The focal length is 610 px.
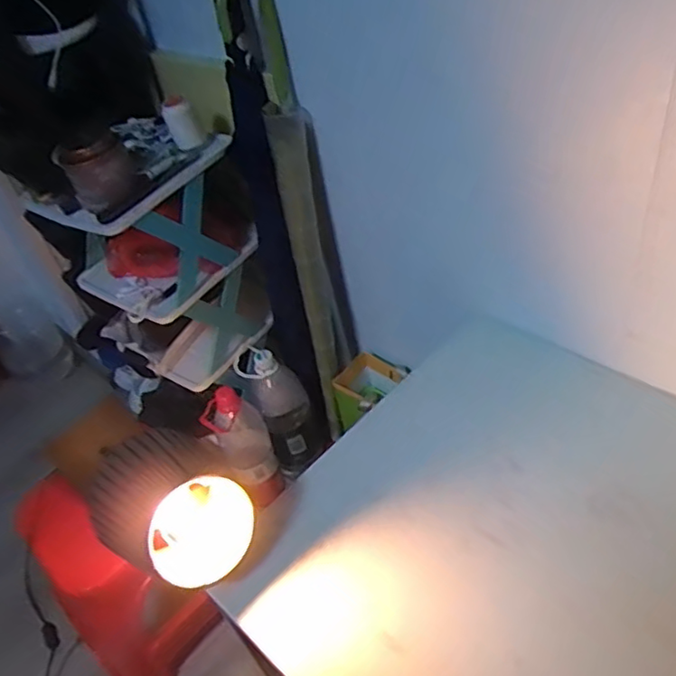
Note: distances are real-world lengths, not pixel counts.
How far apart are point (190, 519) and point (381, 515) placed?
262mm

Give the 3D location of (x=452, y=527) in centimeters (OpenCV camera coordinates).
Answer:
(11.3, 18.8, 60.8)

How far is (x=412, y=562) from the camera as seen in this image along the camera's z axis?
586 mm

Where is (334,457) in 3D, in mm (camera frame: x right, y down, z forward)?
(-4, 135, 692)

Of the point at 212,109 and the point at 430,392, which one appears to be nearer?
the point at 430,392

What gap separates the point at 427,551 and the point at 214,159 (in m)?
0.589

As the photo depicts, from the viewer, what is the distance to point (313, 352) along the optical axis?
1.028 metres

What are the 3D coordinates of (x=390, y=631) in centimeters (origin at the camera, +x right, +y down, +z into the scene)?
(4.8, 26.4, 55.2)

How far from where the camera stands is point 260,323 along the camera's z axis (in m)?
1.007

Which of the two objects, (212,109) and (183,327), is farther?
(183,327)

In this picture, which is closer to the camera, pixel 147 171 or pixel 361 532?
pixel 361 532

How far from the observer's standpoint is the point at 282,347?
3.376 feet

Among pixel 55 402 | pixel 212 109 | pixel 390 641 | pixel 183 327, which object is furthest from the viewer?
pixel 55 402

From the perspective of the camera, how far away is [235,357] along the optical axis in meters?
1.009

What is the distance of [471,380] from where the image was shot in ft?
2.504

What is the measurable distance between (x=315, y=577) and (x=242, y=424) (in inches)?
18.05

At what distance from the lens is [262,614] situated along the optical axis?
573mm

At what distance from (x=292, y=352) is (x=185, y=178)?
0.335 metres

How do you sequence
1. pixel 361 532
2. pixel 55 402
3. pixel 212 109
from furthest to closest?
pixel 55 402
pixel 212 109
pixel 361 532

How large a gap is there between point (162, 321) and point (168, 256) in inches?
4.05

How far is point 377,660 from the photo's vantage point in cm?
53.7

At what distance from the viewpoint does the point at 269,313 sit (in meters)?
1.004

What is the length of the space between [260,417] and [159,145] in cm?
45.7
